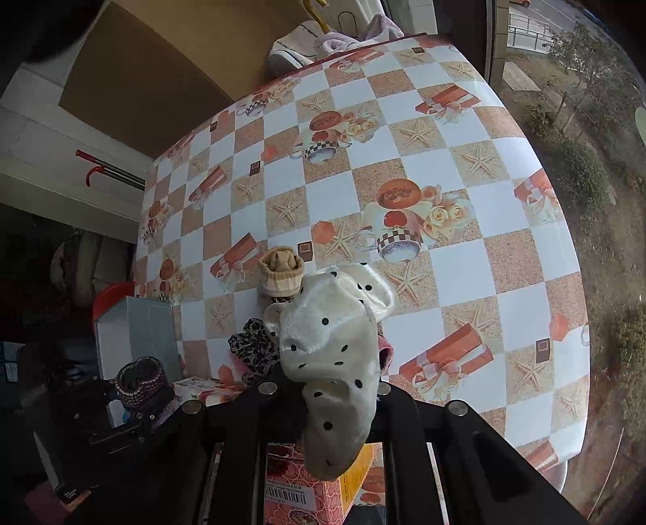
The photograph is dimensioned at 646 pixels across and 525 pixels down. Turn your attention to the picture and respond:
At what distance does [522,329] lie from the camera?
0.200 metres

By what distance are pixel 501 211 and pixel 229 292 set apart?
37.0 cm

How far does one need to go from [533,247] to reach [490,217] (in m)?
0.064

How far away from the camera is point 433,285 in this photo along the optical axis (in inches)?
9.68

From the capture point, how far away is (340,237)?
29.2 centimetres

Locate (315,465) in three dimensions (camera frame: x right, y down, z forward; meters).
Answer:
(-0.004, 0.069, 0.071)

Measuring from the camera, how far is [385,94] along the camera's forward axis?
0.979ft

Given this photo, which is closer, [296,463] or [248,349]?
[296,463]

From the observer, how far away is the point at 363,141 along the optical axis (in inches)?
11.83

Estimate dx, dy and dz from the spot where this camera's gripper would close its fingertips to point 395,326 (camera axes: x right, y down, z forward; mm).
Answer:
(74, 18, 125)

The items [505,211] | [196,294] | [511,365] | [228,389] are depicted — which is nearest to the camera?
[511,365]

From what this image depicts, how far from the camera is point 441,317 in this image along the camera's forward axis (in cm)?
23.8

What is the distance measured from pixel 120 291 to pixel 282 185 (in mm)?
760

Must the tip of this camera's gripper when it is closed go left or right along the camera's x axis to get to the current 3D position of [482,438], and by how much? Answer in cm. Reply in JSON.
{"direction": "right", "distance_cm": 4.4}

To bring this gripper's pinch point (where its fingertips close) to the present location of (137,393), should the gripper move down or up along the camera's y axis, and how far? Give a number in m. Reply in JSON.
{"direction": "down", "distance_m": 0.065}

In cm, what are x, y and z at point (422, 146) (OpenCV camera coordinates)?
(12.4, -16.6, 27.0)

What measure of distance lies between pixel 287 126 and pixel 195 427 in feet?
1.365

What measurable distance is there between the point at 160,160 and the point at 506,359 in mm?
787

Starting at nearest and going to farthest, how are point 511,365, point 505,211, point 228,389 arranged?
point 511,365 → point 505,211 → point 228,389

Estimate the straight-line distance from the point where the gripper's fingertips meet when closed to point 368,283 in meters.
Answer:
0.043

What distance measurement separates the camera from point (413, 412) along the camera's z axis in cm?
6.6

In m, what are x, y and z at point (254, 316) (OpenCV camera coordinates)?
(-0.095, 0.053, 0.319)

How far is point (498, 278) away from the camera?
0.721 ft

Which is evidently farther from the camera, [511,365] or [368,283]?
[511,365]

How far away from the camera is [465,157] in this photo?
0.814 ft
